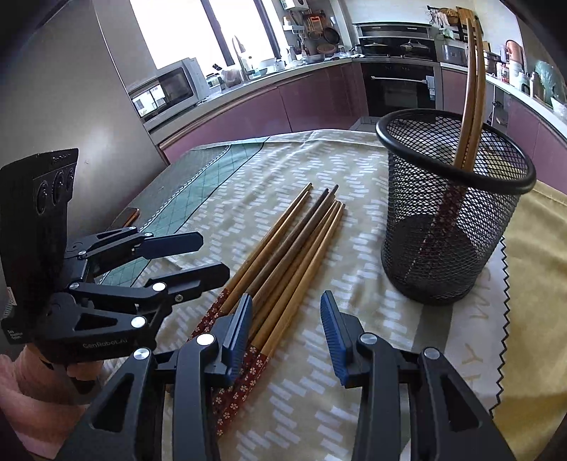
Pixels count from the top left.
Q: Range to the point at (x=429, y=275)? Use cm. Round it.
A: I'd estimate 10 centimetres.
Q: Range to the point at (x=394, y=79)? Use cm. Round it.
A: I'd estimate 147 centimetres.
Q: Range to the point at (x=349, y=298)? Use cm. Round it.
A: I'd estimate 14 centimetres.
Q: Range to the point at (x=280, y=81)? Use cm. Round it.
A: I'd estimate 94 centimetres.
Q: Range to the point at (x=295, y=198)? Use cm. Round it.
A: I'd estimate 22 centimetres.
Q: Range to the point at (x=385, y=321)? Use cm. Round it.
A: I'd estimate 12 centimetres.
